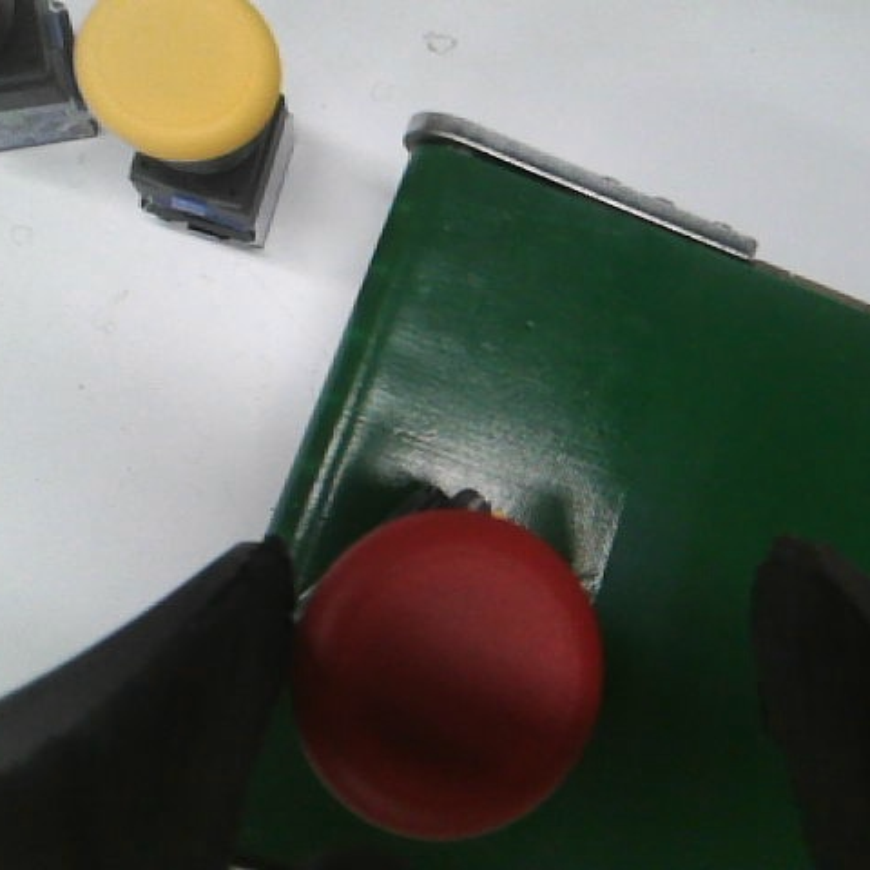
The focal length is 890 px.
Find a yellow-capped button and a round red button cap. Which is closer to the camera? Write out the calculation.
Yellow-capped button: pixel (193, 102), depth: about 17.6 cm
Round red button cap: pixel (448, 671), depth: about 11.4 cm
Compare the depths: 11.4 < 17.6
Answer: round red button cap
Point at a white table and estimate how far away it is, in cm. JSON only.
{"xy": [111, 419], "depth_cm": 23.8}
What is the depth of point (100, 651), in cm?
8.6
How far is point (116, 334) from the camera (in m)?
0.240
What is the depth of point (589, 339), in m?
0.193
